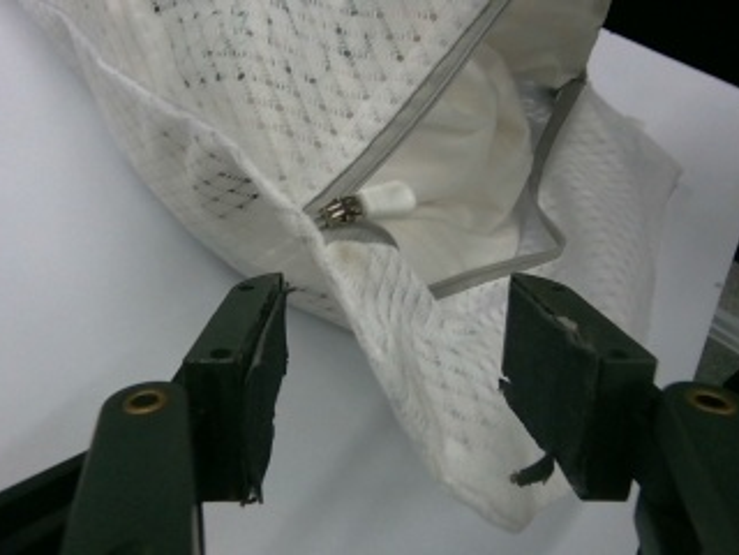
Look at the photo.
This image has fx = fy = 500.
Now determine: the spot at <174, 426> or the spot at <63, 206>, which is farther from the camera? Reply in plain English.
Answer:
The spot at <63, 206> sits farther back.
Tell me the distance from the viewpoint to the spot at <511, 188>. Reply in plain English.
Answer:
It's 235 millimeters away.
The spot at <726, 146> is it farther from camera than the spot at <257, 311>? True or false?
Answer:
True.
